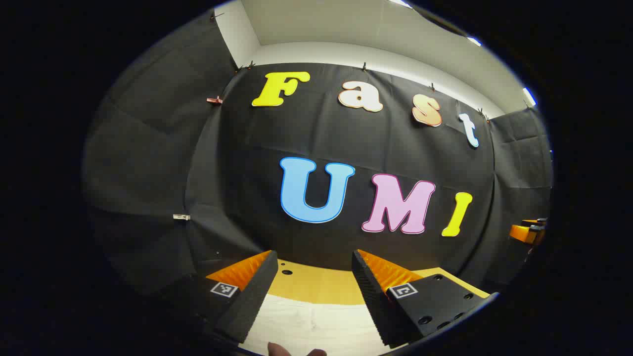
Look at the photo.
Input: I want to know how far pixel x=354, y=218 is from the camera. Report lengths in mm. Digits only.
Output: 708
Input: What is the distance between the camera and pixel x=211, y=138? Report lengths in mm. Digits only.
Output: 797
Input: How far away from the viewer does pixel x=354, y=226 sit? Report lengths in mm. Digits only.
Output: 706
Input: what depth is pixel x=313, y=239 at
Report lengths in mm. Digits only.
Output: 731
